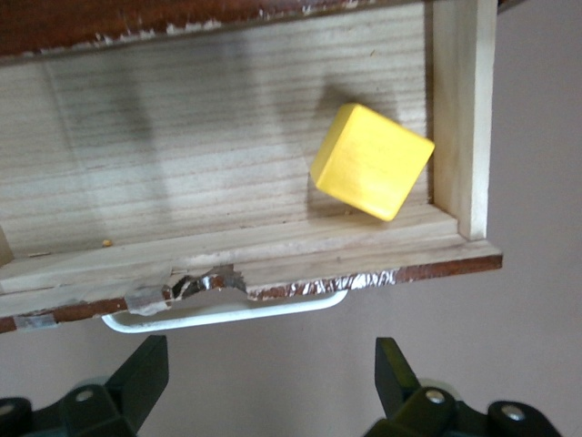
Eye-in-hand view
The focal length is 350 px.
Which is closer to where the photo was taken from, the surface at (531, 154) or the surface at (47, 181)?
the surface at (47, 181)
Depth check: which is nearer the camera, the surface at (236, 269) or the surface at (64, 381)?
the surface at (236, 269)
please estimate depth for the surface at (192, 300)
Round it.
24 centimetres
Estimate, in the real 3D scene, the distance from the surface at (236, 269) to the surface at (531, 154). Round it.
33 centimetres
